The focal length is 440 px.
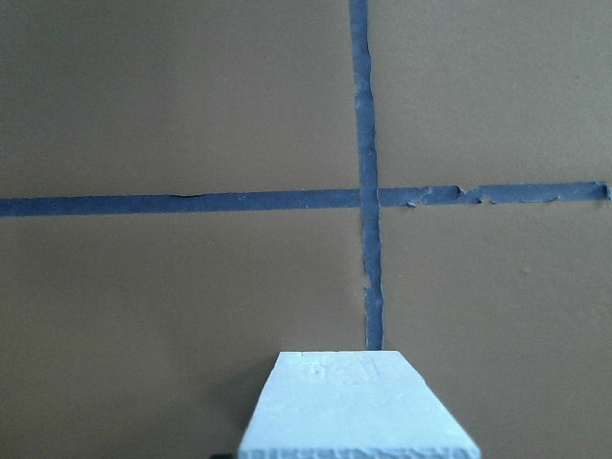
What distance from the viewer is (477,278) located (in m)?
0.23

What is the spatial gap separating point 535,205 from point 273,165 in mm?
140

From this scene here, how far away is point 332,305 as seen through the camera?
0.23 m

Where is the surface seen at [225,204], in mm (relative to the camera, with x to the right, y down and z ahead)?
(-43, -15, 234)

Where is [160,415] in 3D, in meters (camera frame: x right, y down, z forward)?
(-0.075, 0.094, 0.227)

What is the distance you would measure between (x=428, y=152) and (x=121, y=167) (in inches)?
6.41

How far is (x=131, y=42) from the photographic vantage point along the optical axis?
0.24 metres

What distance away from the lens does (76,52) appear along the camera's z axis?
9.45 inches

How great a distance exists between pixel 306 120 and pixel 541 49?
134 millimetres

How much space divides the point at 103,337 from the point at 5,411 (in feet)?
0.21

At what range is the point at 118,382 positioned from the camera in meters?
0.23

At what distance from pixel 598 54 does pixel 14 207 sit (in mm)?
323

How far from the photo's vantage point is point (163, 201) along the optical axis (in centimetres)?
23.4

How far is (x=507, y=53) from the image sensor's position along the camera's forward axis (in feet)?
0.79

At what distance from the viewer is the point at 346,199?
234mm

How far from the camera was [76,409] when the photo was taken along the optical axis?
22.7 centimetres

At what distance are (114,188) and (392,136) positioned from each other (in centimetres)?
15.0

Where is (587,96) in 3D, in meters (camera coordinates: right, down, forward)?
(0.151, -0.073, 0.239)
